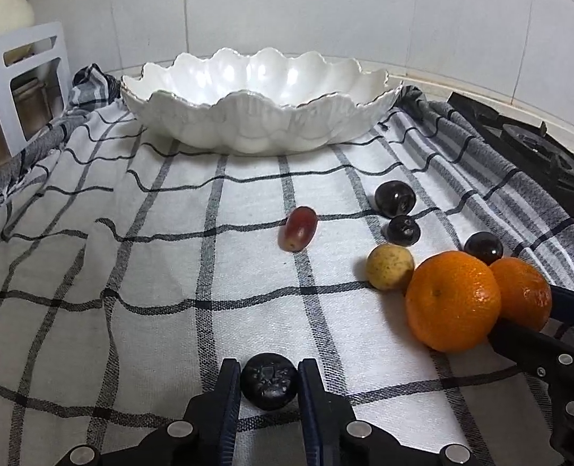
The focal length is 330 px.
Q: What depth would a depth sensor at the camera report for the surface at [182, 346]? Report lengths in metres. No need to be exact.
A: Estimated at 0.13 m.
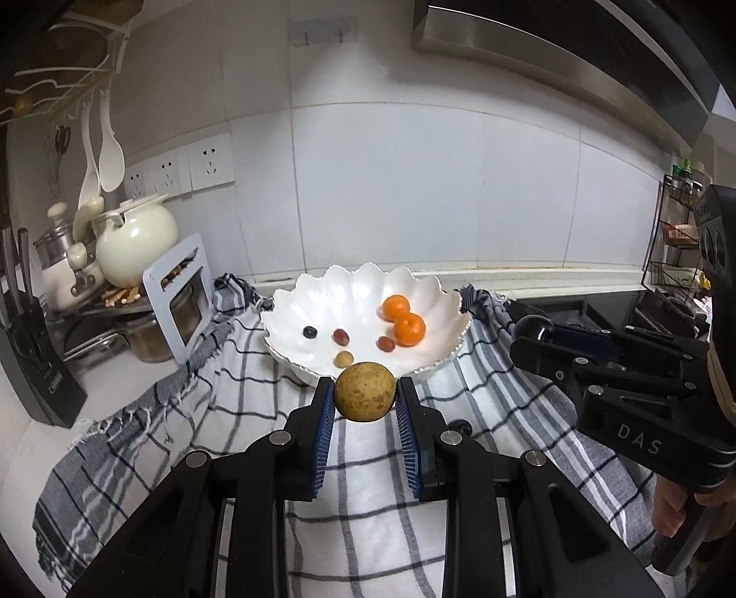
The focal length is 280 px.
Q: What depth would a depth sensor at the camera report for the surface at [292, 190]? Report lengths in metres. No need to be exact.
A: Estimated at 0.43 m.
